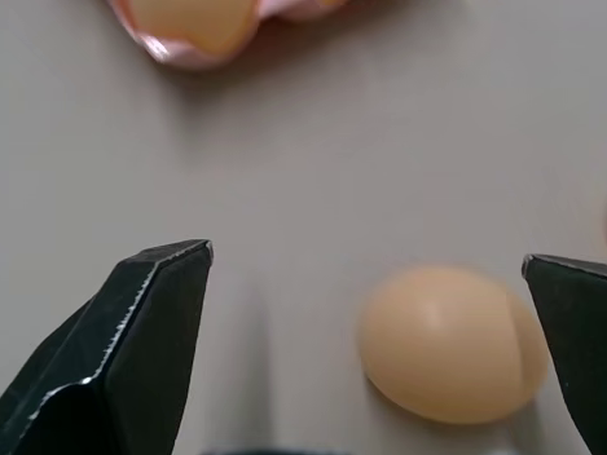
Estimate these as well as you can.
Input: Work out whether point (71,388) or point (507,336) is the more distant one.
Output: point (507,336)
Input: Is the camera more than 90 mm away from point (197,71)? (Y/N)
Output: Y
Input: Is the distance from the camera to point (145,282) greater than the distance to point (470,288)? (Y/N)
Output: N
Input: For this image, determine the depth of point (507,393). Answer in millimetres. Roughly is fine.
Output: 112
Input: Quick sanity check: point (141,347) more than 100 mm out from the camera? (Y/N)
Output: N
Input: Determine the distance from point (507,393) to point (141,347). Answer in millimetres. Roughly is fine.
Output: 84
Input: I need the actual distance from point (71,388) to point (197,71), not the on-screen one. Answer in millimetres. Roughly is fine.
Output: 161
